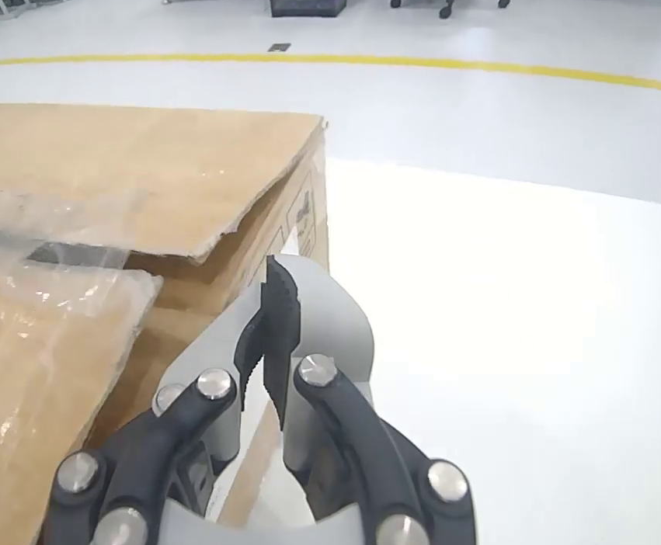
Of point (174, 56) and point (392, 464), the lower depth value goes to point (392, 464).
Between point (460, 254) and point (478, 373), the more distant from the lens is point (460, 254).
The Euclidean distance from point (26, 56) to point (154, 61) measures 1353 mm.
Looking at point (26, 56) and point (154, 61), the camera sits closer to point (154, 61).
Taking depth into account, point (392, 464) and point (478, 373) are 227 mm apart.
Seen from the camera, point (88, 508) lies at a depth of 56 mm.
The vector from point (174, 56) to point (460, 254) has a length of 2559 mm.
